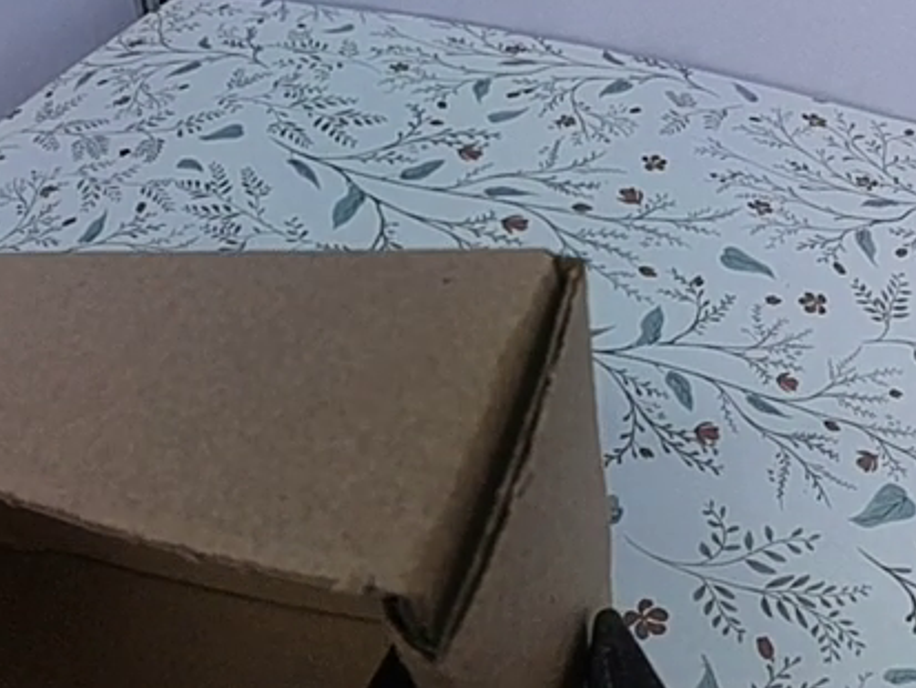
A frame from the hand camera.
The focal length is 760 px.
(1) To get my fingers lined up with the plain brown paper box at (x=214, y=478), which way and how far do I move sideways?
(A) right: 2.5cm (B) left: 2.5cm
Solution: B
